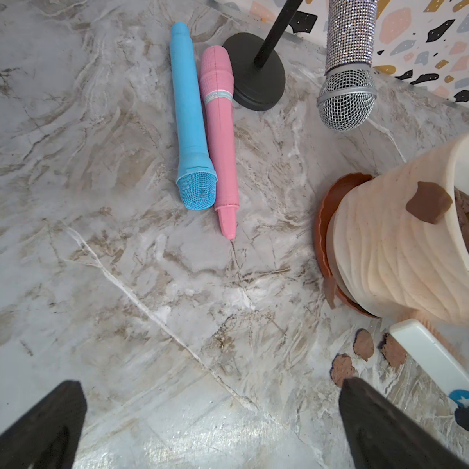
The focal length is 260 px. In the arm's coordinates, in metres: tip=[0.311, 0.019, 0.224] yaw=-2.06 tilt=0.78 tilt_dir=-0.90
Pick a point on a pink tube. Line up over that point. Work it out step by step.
Pink tube: at (217, 79)
Where the gripper would land: (142, 339)
Offset right in the picture ≈ 0.069 m
Offset up in the picture ≈ 0.295 m
Picture right, in the arm's axes = (cos(yaw), sin(yaw)) = (cos(-2.06), sin(-2.06)) = (-0.470, -0.883)
Picture up, in the arm's axes = (-sin(yaw), cos(yaw)) = (0.883, -0.470)
Move = offset right × picture right + offset up × picture up = 0.069 × (-0.470, -0.883) + 0.295 × (0.883, -0.470) = (0.228, -0.200) m
Target = tip + move = (0.311, 0.019) + (0.228, -0.200) = (0.539, -0.181) m
Length of the move = √(0.228² + (-0.200)²) = 0.303 m
Lined up to begin with (within 0.02 m)? 0.303 ≥ 0.02, so no
